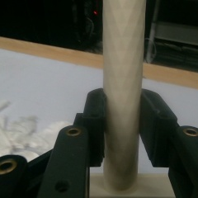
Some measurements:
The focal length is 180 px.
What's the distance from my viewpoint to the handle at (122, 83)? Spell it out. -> Four inches.
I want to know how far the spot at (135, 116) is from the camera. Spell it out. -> Four inches.
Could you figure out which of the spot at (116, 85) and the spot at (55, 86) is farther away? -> The spot at (55, 86).
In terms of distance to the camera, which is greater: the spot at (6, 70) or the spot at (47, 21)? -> The spot at (47, 21).
